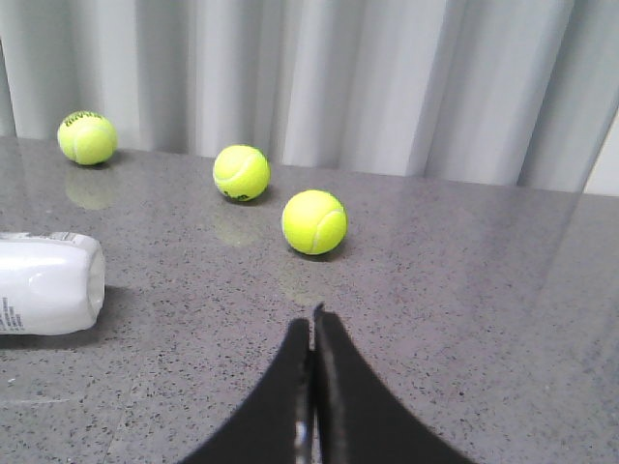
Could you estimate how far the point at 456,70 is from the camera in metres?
0.677
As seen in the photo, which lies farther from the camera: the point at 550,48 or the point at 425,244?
point at 550,48
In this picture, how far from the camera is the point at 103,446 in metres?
0.285
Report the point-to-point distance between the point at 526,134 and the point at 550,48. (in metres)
0.122
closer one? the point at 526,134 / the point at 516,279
point at 516,279
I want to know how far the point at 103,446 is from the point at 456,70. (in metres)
0.620
